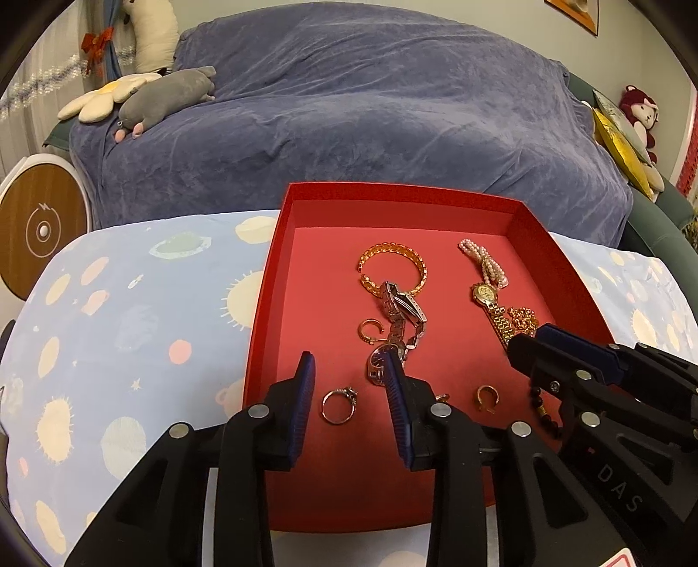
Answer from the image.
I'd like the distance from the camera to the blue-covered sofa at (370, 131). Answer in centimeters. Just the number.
59.4
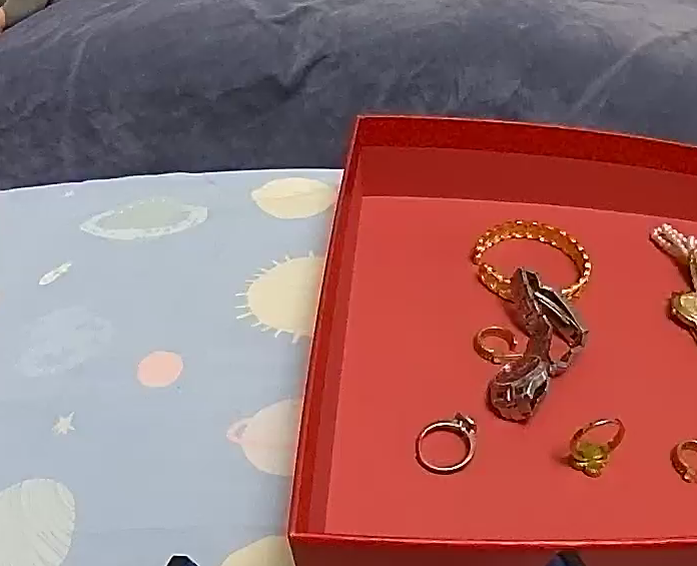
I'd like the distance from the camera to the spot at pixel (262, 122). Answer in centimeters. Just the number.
81.1
